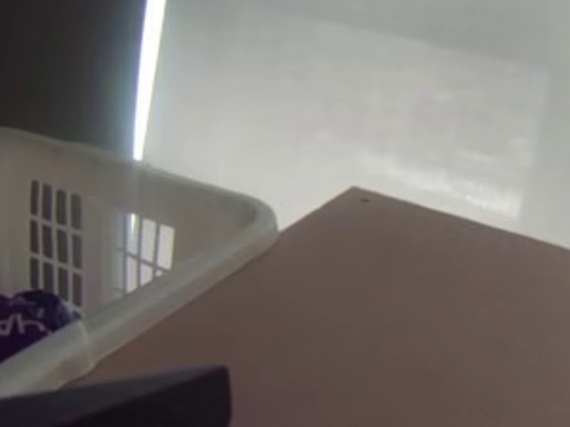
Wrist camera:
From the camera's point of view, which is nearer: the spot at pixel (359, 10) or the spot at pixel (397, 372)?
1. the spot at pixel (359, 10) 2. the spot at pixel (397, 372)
2
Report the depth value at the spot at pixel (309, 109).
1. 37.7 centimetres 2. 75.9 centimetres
2
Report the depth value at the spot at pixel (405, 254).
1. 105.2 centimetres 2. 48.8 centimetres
2
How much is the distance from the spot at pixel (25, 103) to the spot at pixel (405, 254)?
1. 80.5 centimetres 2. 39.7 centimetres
1
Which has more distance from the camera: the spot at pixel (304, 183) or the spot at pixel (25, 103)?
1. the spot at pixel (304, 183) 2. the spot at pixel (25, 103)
2
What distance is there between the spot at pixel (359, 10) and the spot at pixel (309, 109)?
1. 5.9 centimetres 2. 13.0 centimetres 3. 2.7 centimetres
2
